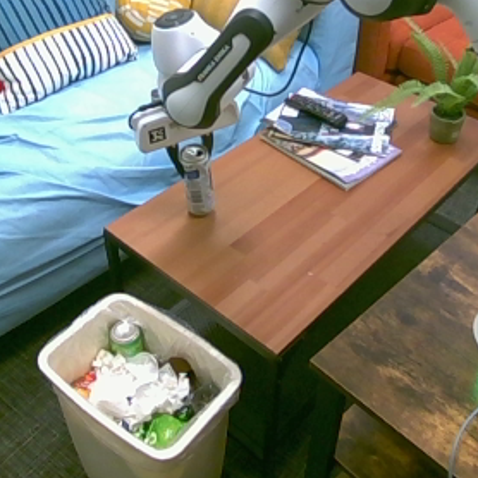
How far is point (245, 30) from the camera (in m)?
0.937
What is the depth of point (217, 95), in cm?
101.4
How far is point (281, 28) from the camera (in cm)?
93.5
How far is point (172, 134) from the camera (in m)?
1.243
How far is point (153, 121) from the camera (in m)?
1.205
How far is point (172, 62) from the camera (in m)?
1.121
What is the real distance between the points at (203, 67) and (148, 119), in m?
0.239
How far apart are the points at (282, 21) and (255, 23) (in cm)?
3.8
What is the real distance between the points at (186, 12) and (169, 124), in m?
0.217
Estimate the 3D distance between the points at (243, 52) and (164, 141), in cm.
34.2
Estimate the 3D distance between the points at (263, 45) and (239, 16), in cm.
5.1
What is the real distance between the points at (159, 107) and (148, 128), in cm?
4.1
